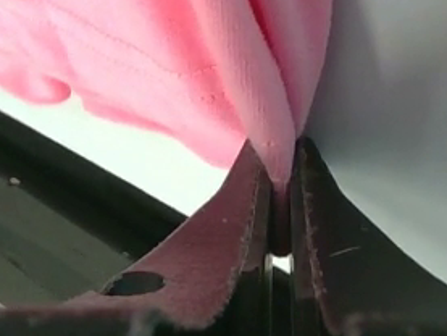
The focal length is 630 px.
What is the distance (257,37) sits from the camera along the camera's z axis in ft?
0.459

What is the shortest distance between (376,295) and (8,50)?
20.5 cm

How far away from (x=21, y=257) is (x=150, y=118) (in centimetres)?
17.1

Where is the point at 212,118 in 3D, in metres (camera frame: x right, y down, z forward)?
(-0.003, -0.015, 0.167)

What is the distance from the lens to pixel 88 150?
24.3cm

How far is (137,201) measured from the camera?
23.6cm

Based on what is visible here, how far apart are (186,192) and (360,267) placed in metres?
0.135

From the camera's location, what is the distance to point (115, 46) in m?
0.188

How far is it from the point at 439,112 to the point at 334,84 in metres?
0.027

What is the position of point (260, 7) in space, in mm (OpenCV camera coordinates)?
(8, -38, 138)

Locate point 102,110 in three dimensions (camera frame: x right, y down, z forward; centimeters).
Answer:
(-4.1, -2.2, 21.1)

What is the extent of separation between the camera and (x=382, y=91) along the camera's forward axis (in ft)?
0.452

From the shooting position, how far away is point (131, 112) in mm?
198

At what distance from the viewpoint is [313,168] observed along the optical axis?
0.128 meters

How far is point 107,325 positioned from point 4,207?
289 millimetres

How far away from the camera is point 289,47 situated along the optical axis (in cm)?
13.9

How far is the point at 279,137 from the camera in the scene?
0.139 meters
